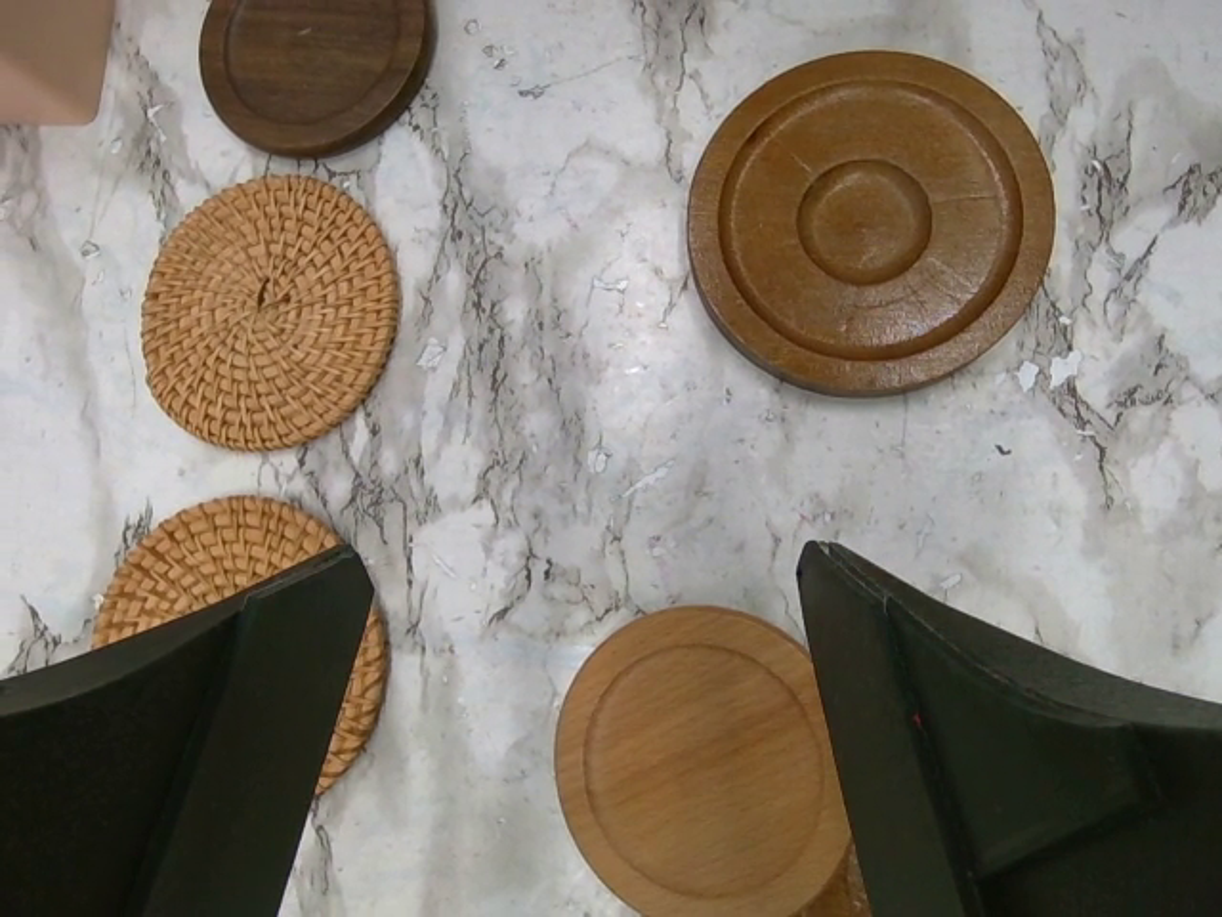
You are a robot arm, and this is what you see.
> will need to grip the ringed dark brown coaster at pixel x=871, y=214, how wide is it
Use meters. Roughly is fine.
0.11 m wide.
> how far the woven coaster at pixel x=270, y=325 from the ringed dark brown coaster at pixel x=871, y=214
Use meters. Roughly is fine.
approx 0.20 m
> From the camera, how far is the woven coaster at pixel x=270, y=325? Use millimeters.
Depth: 259 mm.
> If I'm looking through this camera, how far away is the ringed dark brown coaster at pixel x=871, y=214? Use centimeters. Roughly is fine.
Roughly 23 cm.
